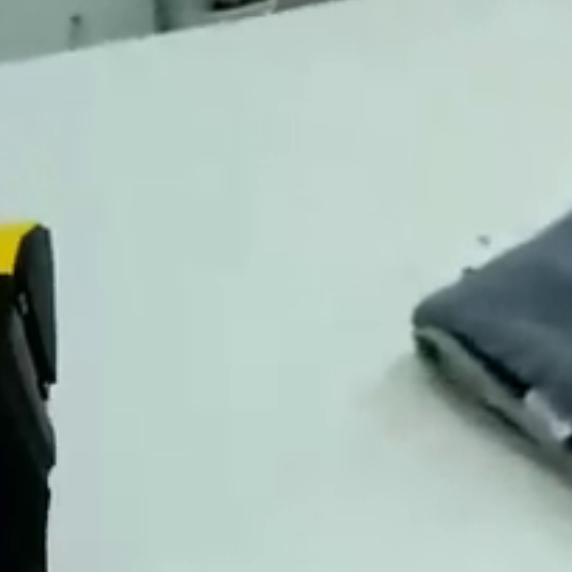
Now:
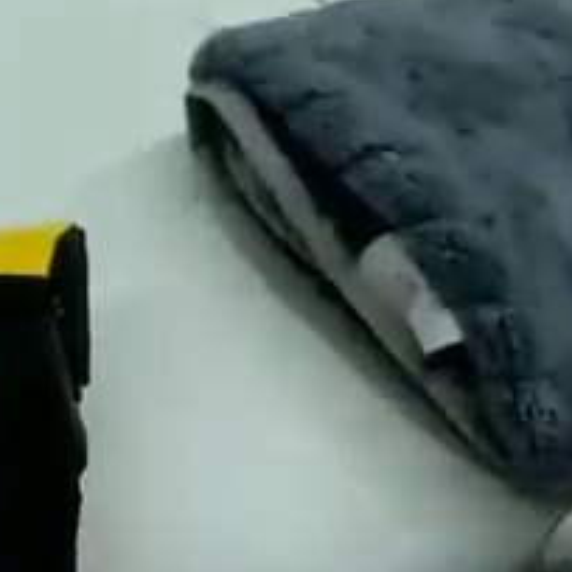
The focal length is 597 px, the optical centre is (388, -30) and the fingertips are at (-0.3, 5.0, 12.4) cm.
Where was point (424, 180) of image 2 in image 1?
[551, 356]
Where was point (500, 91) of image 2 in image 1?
out of view
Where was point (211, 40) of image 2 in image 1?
[422, 303]
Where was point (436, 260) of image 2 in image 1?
[560, 396]
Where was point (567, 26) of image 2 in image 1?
out of view
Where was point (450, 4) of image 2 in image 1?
[565, 241]
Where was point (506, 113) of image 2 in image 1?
out of view
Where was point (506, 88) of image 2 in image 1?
out of view
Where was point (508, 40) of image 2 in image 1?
out of view
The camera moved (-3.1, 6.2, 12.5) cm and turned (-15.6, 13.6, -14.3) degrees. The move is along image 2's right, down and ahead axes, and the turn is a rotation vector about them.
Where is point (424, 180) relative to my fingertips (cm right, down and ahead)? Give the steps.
In image 1: (551, 356)
Lens distortion: too large to triangulate
Depth ≈ 13.4 cm
Right of the camera ≈ 0.8 cm
Down from the camera ≈ 4.9 cm
Offset = (right, down, depth) − fingertips = (0.8, 4.9, 13.4) − (-0.3, 5.0, 12.4) = (1.1, -0.1, 1.0) cm
Between the fingers? maybe
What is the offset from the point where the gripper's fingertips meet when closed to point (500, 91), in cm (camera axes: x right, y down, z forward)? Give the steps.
In image 1: out of view, so can't triangulate
Depth ≈ 17.7 cm
Right of the camera = (x − centre x) × depth / focal length = (500 − 388) × 17.7 / 597 = 3.3 cm
Down from the camera = (y − centre y) × depth / focal length = (91 − (-30)) × 17.7 / 597 = 3.6 cm
Offset = (right, down, depth) − fingertips = (3.3, 3.6, 17.7) − (-0.3, 5.0, 12.4) = (3.6, -1.4, 5.3) cm
Between the fingers? no
